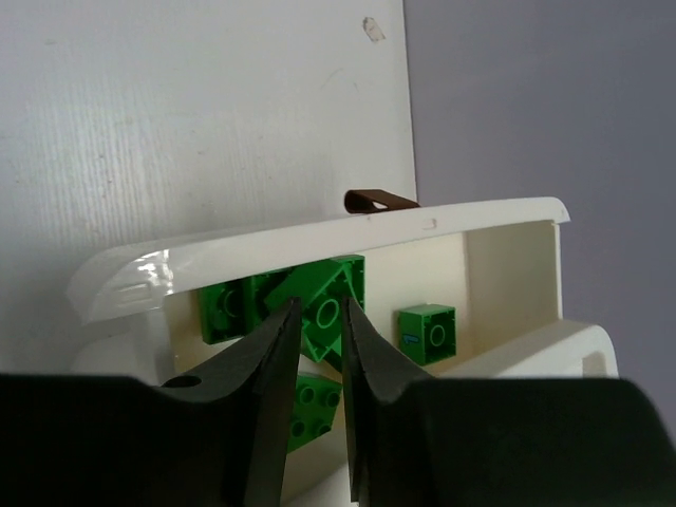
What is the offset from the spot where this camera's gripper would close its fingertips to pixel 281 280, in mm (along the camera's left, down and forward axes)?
(18, -8, 31)

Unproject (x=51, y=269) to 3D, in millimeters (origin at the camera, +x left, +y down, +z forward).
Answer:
(201, 7, 286)

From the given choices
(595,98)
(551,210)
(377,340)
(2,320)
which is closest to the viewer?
(377,340)

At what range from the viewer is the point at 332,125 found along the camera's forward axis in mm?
422

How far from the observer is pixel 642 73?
1.023 ft

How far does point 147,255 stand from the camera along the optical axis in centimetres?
11.6

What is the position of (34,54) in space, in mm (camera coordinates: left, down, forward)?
(204, -138, 274)

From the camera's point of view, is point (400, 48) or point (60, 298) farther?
point (400, 48)

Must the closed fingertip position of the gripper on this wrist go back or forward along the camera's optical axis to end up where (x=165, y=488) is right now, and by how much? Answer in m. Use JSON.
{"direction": "back", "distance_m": 0.099}

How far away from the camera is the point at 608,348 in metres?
0.251

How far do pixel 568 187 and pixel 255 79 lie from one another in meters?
0.297

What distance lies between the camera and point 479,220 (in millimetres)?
205

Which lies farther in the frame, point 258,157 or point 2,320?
point 258,157

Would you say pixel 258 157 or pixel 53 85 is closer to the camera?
pixel 53 85

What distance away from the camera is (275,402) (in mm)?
109

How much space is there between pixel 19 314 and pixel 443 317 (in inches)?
11.08

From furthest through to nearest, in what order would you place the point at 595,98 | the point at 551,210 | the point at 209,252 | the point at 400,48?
the point at 400,48 → the point at 595,98 → the point at 551,210 → the point at 209,252

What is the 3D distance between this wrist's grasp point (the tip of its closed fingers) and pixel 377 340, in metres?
0.049

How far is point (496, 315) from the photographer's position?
11.47 inches

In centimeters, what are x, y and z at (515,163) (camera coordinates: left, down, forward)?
(-17.3, -9.4, 40.2)

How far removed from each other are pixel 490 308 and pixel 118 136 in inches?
11.87

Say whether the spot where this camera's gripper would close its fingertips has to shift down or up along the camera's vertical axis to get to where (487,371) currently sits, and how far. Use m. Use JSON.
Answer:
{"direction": "down", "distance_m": 0.039}

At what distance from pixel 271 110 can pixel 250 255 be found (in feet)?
0.930

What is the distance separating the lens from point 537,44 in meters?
0.369

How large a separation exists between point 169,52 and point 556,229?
313mm

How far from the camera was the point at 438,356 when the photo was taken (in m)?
0.255

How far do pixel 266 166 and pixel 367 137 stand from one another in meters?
0.128
